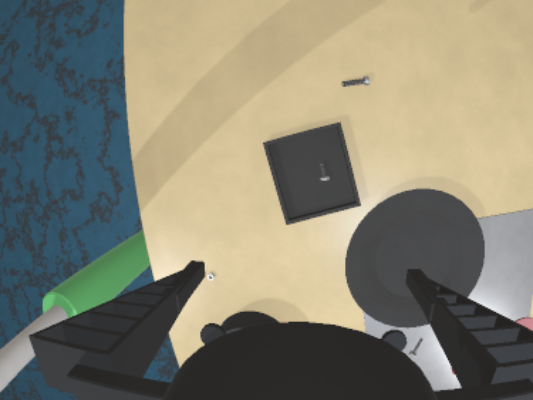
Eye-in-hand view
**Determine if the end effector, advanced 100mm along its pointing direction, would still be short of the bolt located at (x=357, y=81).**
yes

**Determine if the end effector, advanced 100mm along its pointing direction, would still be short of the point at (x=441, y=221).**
yes

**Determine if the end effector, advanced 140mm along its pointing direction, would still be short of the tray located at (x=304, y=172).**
yes

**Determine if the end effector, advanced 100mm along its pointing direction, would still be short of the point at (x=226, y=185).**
yes

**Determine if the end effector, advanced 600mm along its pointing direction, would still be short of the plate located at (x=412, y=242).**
no

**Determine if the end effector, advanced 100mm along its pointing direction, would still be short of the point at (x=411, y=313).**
yes

